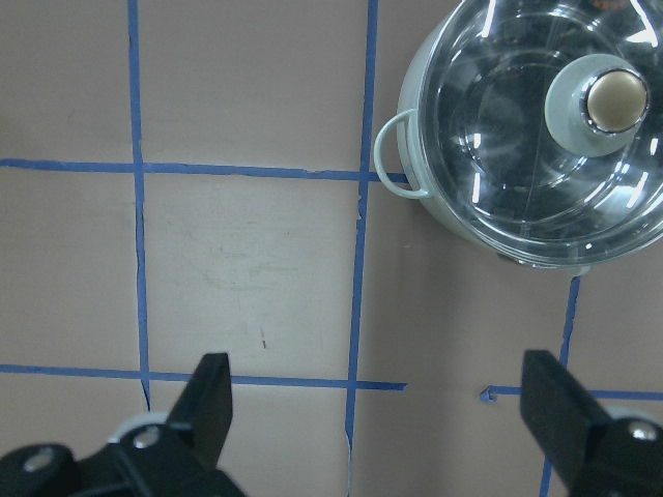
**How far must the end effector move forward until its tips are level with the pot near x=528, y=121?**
32.8 centimetres.

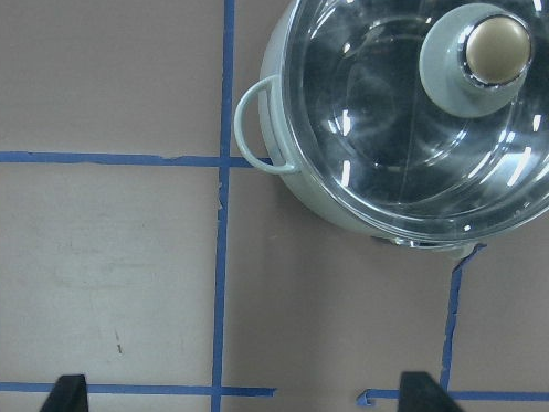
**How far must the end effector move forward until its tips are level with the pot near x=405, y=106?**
32.4 centimetres.

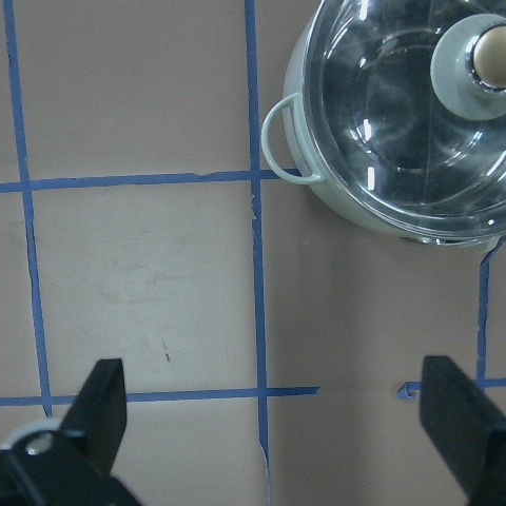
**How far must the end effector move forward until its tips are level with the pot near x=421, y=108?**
32.8 centimetres.

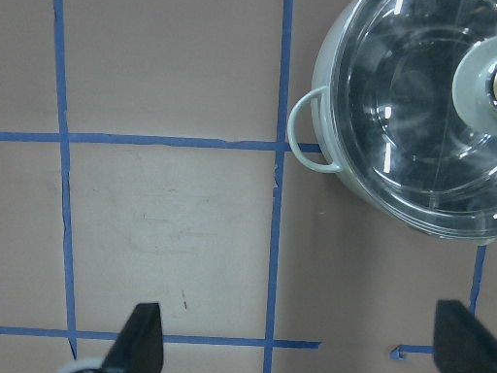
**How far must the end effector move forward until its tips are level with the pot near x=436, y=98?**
31.3 centimetres.

